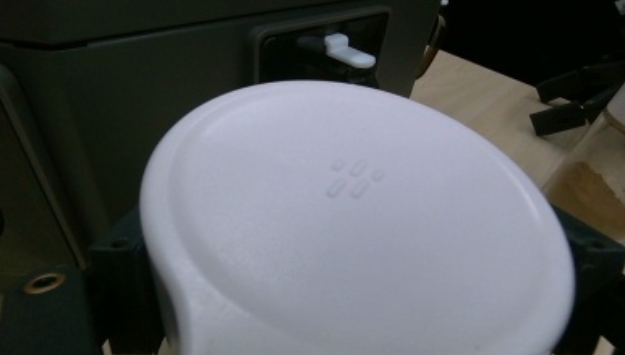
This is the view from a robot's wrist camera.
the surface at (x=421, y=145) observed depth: 0.092 m
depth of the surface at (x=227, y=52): 0.169 m
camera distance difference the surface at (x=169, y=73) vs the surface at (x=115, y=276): 0.079 m
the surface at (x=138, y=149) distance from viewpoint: 0.160 m
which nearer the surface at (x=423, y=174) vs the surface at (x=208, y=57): the surface at (x=423, y=174)
